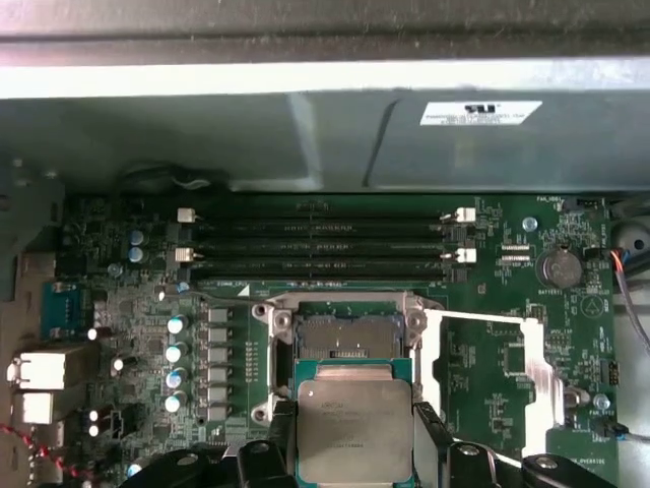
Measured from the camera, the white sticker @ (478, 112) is 4.4 in away.
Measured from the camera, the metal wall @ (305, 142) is 5.6 in away.
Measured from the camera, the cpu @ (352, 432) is 5.9 in away.
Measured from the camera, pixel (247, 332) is 8.6 in away.
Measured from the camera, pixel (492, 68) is 2.8 in away.
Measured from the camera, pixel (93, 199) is 8.9 in away.
